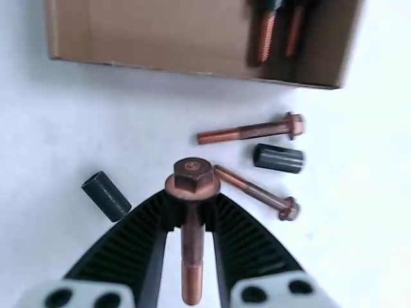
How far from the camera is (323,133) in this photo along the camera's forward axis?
234mm

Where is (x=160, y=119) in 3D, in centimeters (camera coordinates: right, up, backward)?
(-3.4, 2.5, -21.7)

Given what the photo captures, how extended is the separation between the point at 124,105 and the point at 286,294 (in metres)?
0.18

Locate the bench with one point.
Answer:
(58, 135)

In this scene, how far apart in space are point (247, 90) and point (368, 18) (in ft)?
0.34

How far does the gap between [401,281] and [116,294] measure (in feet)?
0.99

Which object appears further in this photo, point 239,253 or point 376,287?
point 376,287

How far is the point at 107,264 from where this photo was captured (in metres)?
0.09

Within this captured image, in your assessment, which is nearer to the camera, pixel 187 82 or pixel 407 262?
pixel 187 82

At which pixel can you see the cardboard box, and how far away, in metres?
[128,32], 0.200 metres

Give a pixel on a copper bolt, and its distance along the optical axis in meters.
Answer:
[192, 183], 0.117 meters

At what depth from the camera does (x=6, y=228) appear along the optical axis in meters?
0.22

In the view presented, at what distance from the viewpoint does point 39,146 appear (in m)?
0.21

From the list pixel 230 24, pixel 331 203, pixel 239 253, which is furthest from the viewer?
pixel 331 203

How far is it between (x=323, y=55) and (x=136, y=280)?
16.7 centimetres

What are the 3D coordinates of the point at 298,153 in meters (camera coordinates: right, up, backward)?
(0.071, 0.000, -0.223)

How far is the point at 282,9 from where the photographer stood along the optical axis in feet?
0.67

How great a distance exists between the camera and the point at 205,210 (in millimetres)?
121

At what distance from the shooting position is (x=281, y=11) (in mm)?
206

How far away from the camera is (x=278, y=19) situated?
20.7 cm
